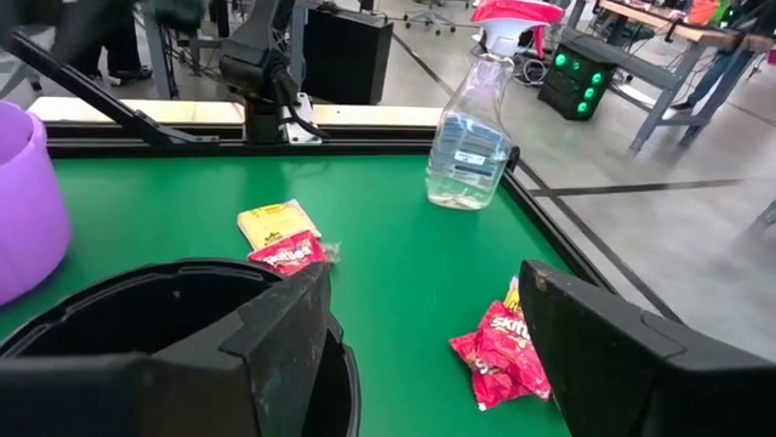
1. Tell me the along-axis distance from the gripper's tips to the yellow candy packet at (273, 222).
34.6cm
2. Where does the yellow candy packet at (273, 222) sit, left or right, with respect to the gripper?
left
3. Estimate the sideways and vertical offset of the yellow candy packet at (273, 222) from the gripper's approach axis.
left by 14.8cm, then down by 11.9cm
